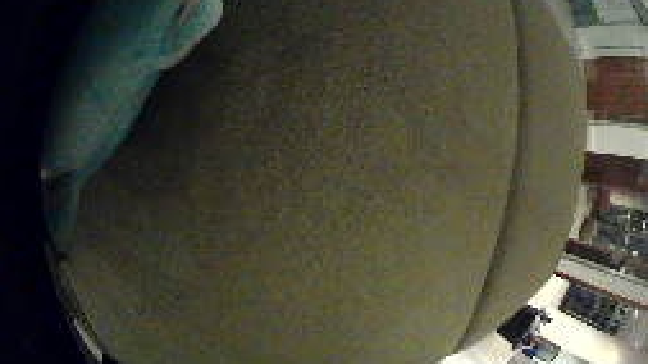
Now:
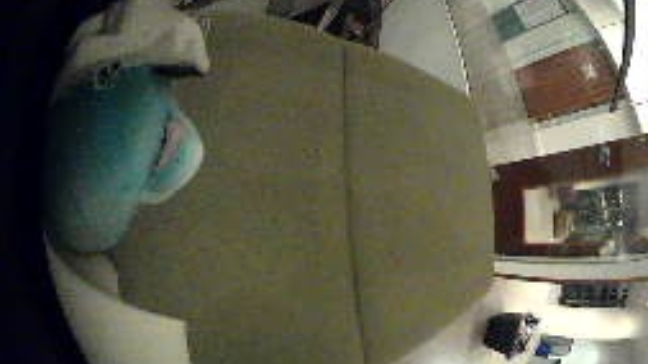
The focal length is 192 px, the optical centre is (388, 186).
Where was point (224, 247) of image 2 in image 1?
[326, 152]
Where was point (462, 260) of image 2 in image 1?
[548, 238]
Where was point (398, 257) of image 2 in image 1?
[525, 221]
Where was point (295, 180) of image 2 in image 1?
[470, 67]
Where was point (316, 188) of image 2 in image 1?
[489, 92]
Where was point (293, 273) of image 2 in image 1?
[441, 226]
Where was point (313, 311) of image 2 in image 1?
[442, 290]
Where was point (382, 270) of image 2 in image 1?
[513, 235]
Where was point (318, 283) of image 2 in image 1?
[463, 246]
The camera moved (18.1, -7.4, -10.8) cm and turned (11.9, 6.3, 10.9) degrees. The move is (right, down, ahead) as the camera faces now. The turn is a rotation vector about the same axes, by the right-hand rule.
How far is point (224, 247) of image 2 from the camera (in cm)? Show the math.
Match in image 1: (326, 152)
Lens distortion: too large to triangulate
Estimated depth: about 20.3 cm
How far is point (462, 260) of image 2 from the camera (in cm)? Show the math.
Match in image 1: (548, 238)
Lens distortion: too large to triangulate
Estimated depth: about 52.1 cm
